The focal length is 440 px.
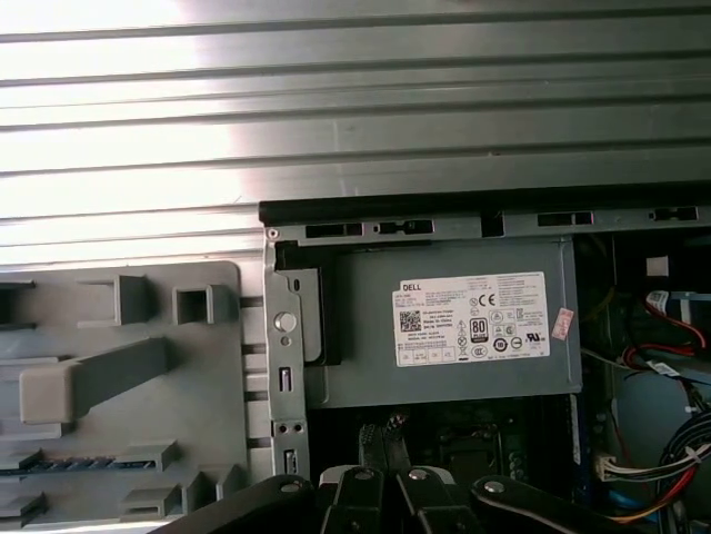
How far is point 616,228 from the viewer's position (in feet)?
0.698

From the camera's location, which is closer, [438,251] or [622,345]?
[438,251]

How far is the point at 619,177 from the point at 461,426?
0.839 ft

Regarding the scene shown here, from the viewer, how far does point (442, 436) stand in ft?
1.161

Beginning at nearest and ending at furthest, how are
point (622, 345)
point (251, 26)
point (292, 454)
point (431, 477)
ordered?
point (431, 477) → point (292, 454) → point (622, 345) → point (251, 26)

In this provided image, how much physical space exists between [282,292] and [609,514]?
319mm

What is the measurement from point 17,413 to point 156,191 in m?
0.216

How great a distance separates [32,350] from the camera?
1.193 feet

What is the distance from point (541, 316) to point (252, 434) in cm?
26.0

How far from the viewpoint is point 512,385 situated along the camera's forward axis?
21.9cm

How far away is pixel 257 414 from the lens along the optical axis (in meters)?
0.371

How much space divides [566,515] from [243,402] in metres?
0.321

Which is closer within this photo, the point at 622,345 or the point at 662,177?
the point at 622,345

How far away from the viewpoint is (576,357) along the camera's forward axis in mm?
220

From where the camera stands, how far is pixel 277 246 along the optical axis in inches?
8.22

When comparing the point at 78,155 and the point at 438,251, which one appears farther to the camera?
the point at 78,155

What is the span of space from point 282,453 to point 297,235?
0.101 metres

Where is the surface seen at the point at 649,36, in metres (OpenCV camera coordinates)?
(0.263, -0.211, 0.388)

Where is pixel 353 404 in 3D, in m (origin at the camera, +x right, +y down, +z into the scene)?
(0.000, 0.065, 0.217)

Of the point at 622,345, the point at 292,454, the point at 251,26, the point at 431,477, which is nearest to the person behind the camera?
the point at 431,477

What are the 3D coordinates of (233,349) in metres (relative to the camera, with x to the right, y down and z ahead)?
(-0.101, 0.065, 0.369)

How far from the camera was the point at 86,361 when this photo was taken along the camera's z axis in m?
0.249

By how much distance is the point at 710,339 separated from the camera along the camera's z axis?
28.9 centimetres
